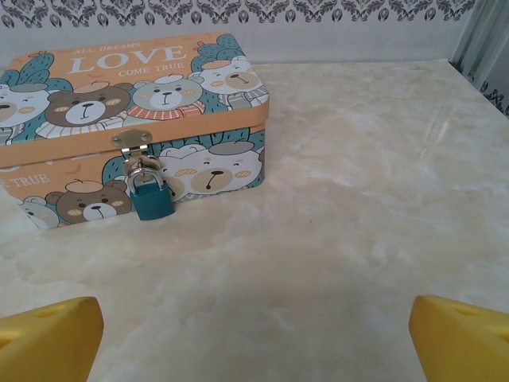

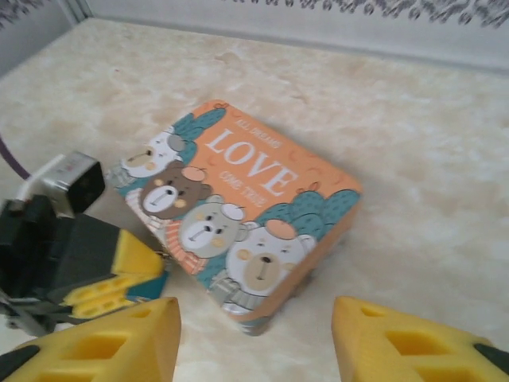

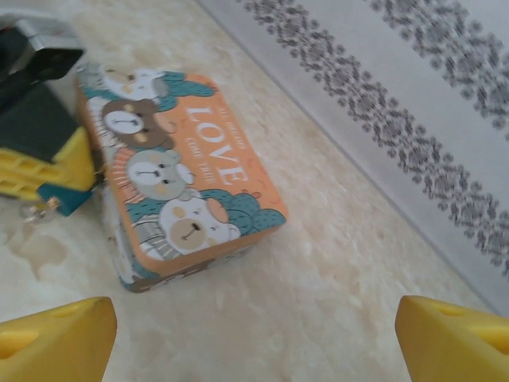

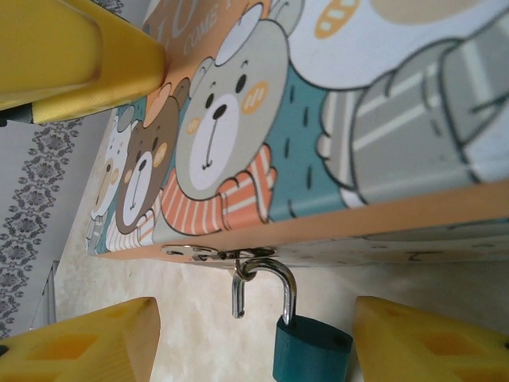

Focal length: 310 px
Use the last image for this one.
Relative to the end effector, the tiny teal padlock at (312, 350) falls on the right.
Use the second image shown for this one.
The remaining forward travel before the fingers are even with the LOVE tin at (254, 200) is 0.134 m.
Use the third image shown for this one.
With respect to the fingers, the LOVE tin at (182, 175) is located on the left.
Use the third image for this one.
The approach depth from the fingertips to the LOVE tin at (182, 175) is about 0.147 m.
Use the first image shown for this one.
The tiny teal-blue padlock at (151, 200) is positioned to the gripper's left.
